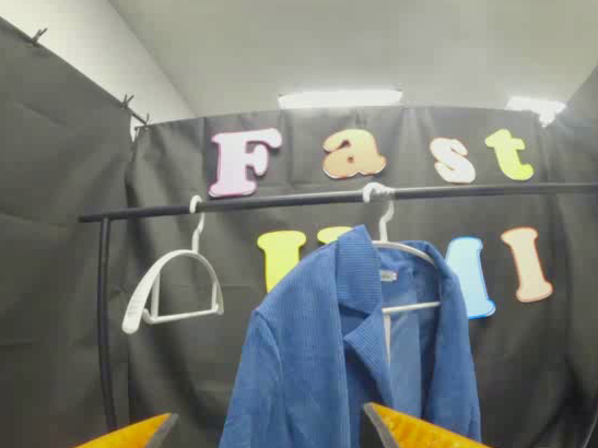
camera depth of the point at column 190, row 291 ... 112.9 centimetres
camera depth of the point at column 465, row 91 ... 273.7 centimetres
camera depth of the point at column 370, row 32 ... 227.0 centimetres
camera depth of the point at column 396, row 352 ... 47.6 centimetres
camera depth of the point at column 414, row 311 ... 52.0 centimetres
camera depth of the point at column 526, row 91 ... 244.4 centimetres
